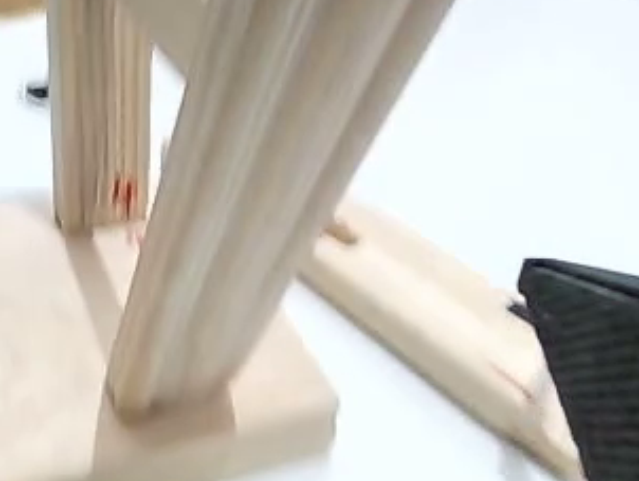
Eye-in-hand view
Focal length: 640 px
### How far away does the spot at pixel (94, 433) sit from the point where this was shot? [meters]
0.187

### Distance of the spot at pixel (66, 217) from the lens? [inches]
10.2

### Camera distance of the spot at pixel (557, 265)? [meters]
0.097

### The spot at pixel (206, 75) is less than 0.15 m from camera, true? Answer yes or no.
yes

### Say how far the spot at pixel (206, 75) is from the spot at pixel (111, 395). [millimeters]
123

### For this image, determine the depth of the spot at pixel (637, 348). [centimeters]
7.9

